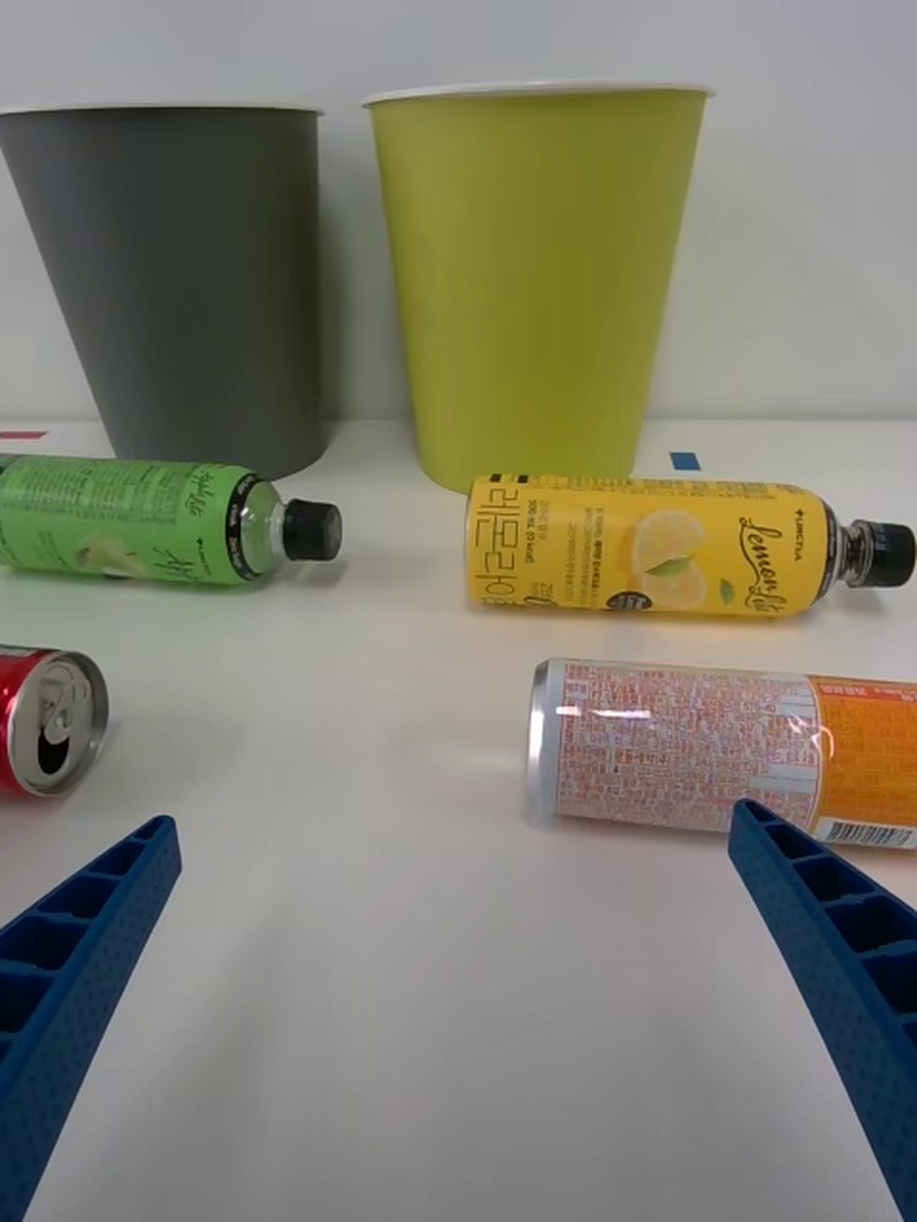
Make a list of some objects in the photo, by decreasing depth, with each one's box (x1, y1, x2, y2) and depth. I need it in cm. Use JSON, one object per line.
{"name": "dark gray trash bin", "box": [0, 107, 323, 477], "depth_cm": 43.6}
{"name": "yellow-green trash bin", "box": [365, 84, 709, 491], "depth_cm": 40.1}
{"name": "green bottle", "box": [0, 454, 342, 584], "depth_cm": 37.2}
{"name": "yellow bottle", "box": [466, 475, 915, 619], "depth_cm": 33.8}
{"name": "red can", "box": [0, 643, 109, 796], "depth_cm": 26.8}
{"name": "orange and white can", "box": [527, 659, 917, 848], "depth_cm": 22.8}

